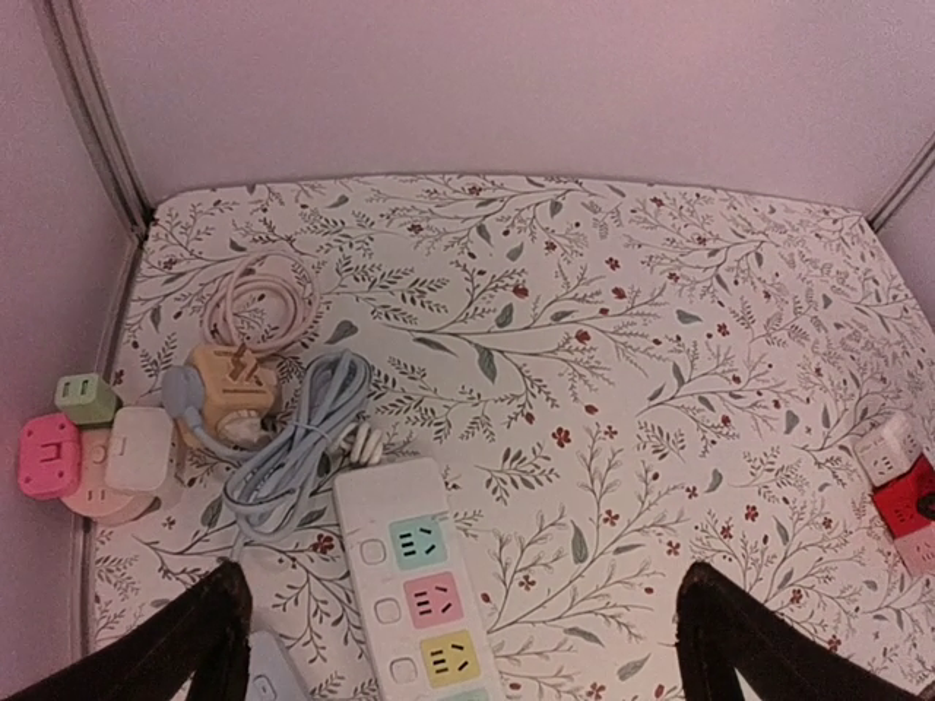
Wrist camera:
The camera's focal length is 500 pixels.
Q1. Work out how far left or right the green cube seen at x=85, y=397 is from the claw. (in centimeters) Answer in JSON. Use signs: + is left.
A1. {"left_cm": 27.5}

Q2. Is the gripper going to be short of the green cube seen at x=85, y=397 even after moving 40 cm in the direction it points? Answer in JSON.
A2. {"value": false}

